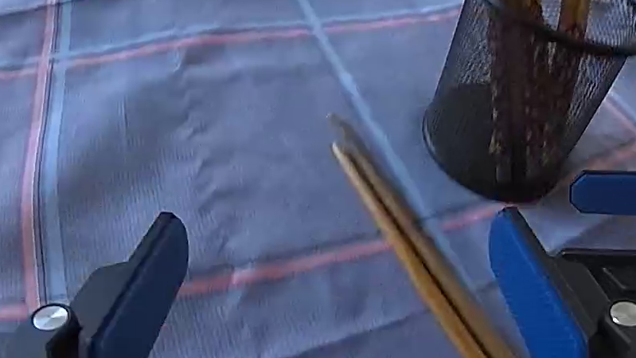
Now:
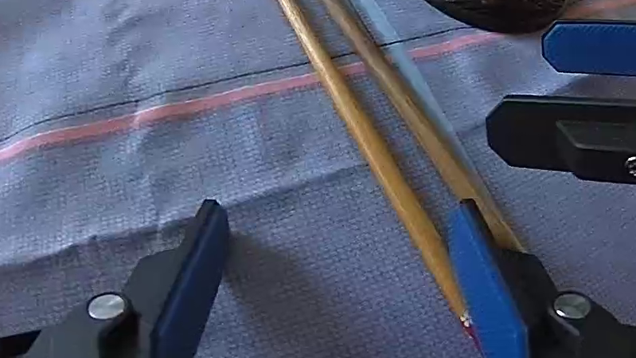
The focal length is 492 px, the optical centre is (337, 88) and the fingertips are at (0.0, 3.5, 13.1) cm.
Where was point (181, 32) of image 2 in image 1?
[261, 206]
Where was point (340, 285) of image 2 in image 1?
out of view
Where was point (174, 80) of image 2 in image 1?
[262, 249]
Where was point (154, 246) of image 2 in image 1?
out of view
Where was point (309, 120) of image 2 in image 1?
[368, 282]
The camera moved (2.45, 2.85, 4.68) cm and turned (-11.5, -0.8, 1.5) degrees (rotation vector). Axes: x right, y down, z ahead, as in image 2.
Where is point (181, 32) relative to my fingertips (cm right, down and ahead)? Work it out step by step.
Same point in image 1: (261, 206)
Lens distortion: small
With the camera's turn undone = (261, 206) rotated by (11.5, 0.8, -1.5) degrees = (272, 107)
Shift in x = 272 - 181 = 91 px
Pixels from centre = 272 - 337 = -65 px
Depth = (focal length · move right - pixels from centre · move ahead) / shift = (492 · 2.45 - (-65) · 4.68) / 91 = (1205.4 - (-304.2)) / 91 = 1509.6 / 91 = 16.6 cm
Right of the camera ≈ -5.5 cm
Down from the camera ≈ -2.0 cm
From the fingertips = (right, down, depth) - fingertips = (-5.5, -2.0, 16.6) - (0.0, 3.5, 13.1) = (-5.5, -5.5, 3.5) cm
Between the fingers? no
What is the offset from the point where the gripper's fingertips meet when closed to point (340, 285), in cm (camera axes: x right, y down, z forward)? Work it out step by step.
Same point in image 1: out of view, so can't triangulate
Estimated depth ≈ 11.5 cm
Right of the camera ≈ 0.1 cm
Down from the camera ≈ 4.9 cm
From the fingertips = (right, down, depth) - fingertips = (0.1, 4.9, 11.5) - (0.0, 3.5, 13.1) = (0.1, 1.4, -1.6) cm
Between the fingers? yes
